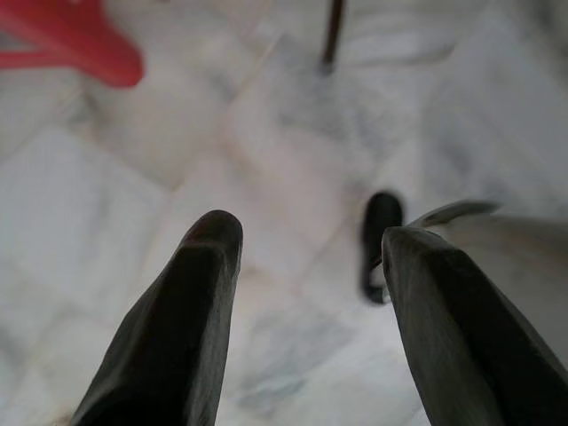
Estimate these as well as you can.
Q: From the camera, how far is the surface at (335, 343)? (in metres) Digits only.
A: 0.648
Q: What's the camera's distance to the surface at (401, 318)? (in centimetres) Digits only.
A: 9.2
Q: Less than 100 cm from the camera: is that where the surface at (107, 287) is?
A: Yes
